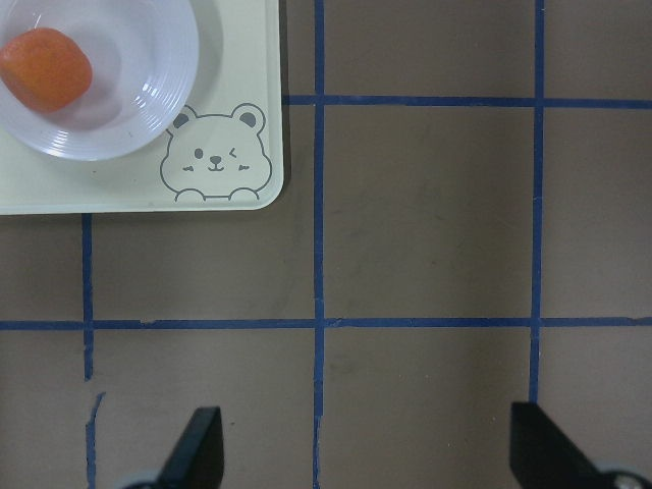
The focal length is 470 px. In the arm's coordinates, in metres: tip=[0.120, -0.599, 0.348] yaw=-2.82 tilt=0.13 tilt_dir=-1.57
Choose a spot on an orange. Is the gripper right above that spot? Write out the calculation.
Orange: at (46, 70)
Going straight down, the gripper lands at: (327, 301)
Gap right in the image ~ -0.256 m
Gap up in the image ~ 0.224 m
Image right, in the arm's axes = (cos(yaw), sin(yaw)) = (cos(-2.82), sin(-2.82)) = (-0.949, -0.316)
Image up, in the arm's axes = (-sin(yaw), cos(yaw)) = (0.316, -0.949)
Move = gap right * image right + gap up * image up = -0.256 * (-0.949, -0.316) + 0.224 * (0.316, -0.949) = (0.314, -0.132) m
New position = tip + move = (0.120, -0.599) + (0.314, -0.132) = (0.434, -0.731) m
Distance to move = sqrt(0.314**2 + (-0.132)**2) = 0.341 m
Lined up (within 0.02 m)? 0.341 >= 0.02, so no
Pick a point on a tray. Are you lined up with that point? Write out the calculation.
Tray: at (225, 134)
Going straight down, the gripper lands at: (327, 301)
Gap right in the image ~ -0.105 m
Gap up in the image ~ 0.179 m
Image right, in the arm's axes = (cos(yaw), sin(yaw)) = (cos(-2.82), sin(-2.82)) = (-0.949, -0.316)
Image up, in the arm's axes = (-sin(yaw), cos(yaw)) = (0.316, -0.949)
Move = gap right * image right + gap up * image up = -0.105 * (-0.949, -0.316) + 0.179 * (0.316, -0.949) = (0.156, -0.137) m
New position = tip + move = (0.120, -0.599) + (0.156, -0.137) = (0.276, -0.736) m
Distance to move = sqrt(0.156**2 + (-0.137)**2) = 0.208 m
Lined up (within 0.02 m)? 0.208 >= 0.02, so no
